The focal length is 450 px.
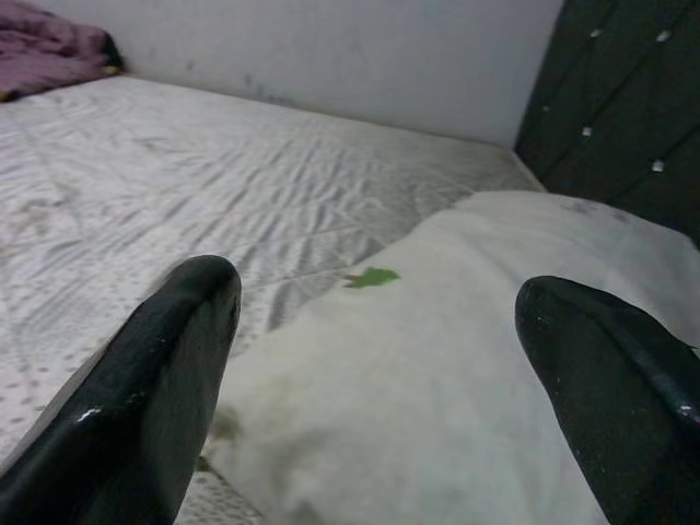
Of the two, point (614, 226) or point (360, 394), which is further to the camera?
point (614, 226)

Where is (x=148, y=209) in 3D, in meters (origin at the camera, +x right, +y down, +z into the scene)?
(-0.318, -0.083, 0.688)

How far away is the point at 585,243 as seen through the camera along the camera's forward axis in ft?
1.355

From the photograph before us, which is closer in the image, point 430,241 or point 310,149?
point 430,241

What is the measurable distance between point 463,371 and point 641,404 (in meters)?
0.215

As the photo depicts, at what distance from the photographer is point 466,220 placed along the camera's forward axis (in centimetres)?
45.4

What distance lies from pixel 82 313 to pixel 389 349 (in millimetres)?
356

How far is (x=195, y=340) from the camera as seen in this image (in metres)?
0.074

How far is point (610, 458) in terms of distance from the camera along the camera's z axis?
7.1 cm

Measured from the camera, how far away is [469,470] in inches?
9.13

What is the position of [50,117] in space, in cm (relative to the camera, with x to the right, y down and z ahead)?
(-66.3, -31.9, 96.9)

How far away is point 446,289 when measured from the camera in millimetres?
340

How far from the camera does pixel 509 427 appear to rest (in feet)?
0.797

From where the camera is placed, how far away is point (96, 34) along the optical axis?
1308 mm

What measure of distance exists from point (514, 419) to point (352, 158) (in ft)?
2.961

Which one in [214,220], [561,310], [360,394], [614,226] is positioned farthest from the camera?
[214,220]

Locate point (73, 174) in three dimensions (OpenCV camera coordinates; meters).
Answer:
(-0.475, -0.151, 0.752)

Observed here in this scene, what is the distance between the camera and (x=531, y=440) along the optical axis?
0.778 ft

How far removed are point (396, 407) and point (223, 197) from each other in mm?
597

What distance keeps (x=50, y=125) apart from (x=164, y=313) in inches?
43.03

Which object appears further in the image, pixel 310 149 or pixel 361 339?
pixel 310 149

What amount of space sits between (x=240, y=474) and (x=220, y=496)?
0.131 ft

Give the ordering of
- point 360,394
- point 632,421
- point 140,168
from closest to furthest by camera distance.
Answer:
point 632,421 < point 360,394 < point 140,168
